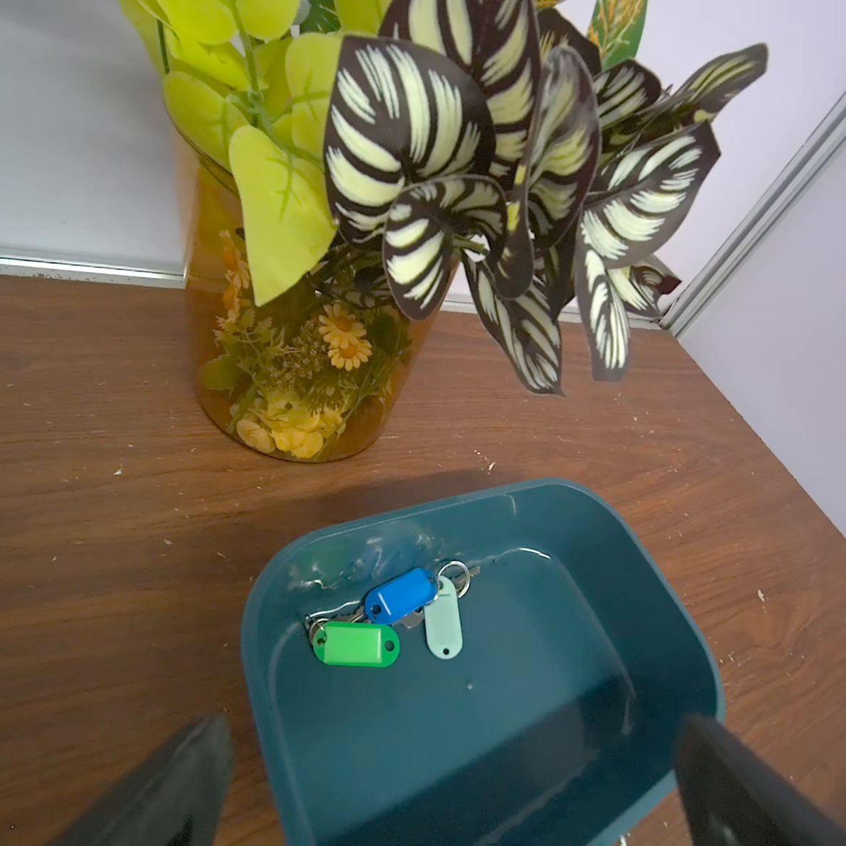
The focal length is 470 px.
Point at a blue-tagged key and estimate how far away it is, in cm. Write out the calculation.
Position in the image: (402, 597)
Edges: (366, 615), (434, 581)
Size in pixels = sqrt((434 - 366)**2 + (615 - 581)**2) = 76 px
True size ~ 4.5 cm
Depth = focal length * true size / size in pixels = 470 * 4.5 / 76 = 27.8 cm
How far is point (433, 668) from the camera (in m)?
0.28
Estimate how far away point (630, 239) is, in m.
0.17
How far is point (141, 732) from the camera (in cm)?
21.3
